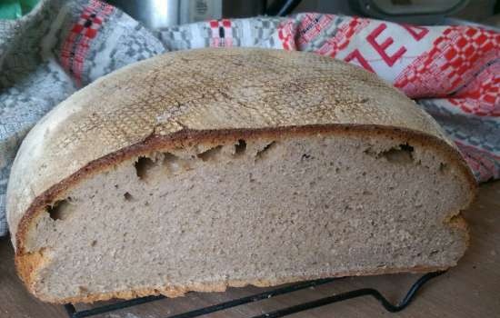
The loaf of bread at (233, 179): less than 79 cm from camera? yes
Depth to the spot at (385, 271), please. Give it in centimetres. 49.8 cm
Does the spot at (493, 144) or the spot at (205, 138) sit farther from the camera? the spot at (493, 144)
